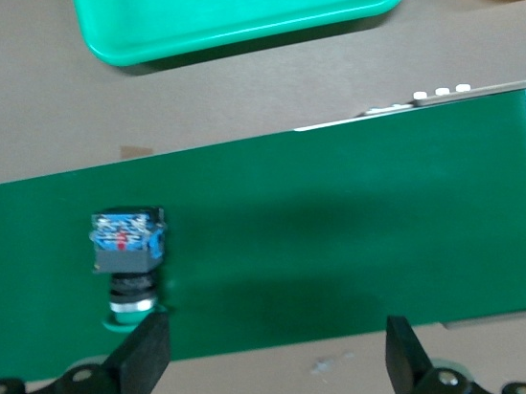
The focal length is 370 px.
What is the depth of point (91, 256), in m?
0.261
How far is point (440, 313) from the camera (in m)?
0.257
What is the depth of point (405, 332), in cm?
13.1
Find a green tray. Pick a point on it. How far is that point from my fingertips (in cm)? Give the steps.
Where the fingertips would meet: at (280, 324), depth ≈ 16.4 cm
Green tray: at (150, 9), depth ≈ 30.3 cm
Forward = object depth - fingertip depth = 30.3 - 16.4 = 13.9 cm
Right of the fingertips ≈ -11.6 cm
Down from the fingertips ≈ -20.9 cm
Straight-line distance = √(forward² + right² + down²) = √(13.9² + (-11.6)² + (-20.9)²) = 27.7 cm
